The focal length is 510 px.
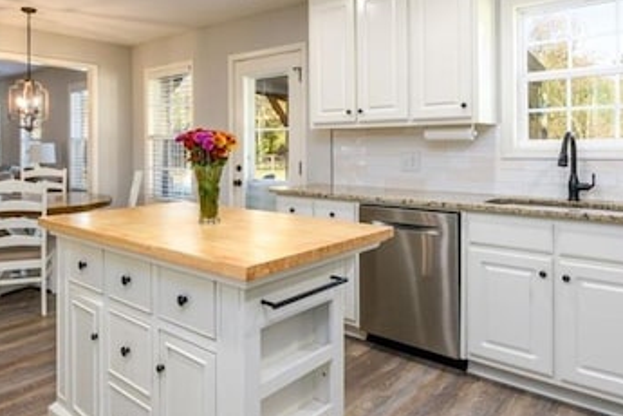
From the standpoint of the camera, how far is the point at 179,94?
5.32m

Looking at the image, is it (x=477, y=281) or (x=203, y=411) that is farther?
(x=477, y=281)

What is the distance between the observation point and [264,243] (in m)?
1.69

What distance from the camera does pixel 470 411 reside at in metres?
2.64

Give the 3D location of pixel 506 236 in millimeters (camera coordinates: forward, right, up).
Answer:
(2764, 968, -123)

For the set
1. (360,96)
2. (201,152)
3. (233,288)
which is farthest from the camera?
(360,96)

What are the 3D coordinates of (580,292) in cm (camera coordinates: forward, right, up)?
(260, 122, -37)

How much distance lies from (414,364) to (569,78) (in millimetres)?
1898

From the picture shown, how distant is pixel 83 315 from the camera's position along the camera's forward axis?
2.01m

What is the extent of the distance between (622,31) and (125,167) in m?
4.84

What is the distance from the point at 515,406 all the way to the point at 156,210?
6.41ft

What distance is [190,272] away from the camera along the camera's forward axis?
1.56m

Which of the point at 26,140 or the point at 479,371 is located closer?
the point at 479,371

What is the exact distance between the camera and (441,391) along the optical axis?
282 centimetres

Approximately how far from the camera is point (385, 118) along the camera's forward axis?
340 centimetres

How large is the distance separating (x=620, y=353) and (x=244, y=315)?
1.90 metres

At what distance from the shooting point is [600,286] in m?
2.55

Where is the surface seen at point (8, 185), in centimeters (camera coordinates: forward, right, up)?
(347, -219, 16)

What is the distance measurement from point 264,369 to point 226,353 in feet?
0.57

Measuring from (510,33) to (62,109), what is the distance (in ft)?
20.2

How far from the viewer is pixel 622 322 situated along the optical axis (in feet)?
8.26

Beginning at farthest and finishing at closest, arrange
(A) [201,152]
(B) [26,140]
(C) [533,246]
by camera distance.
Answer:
(B) [26,140], (C) [533,246], (A) [201,152]

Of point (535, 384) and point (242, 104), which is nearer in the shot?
point (535, 384)
